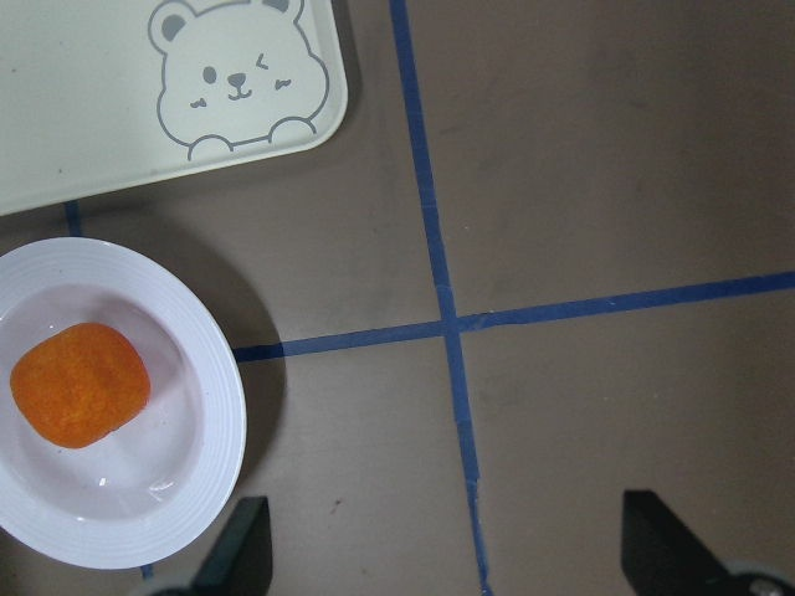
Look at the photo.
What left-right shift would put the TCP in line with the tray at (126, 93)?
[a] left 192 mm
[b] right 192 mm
a
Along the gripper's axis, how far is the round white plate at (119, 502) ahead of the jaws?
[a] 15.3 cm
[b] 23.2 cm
b
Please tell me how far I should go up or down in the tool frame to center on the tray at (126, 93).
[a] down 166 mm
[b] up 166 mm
b
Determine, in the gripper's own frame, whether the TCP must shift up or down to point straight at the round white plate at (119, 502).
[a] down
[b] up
a
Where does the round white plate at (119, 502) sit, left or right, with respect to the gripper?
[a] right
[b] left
b
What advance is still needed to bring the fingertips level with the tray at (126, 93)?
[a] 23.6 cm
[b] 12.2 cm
a
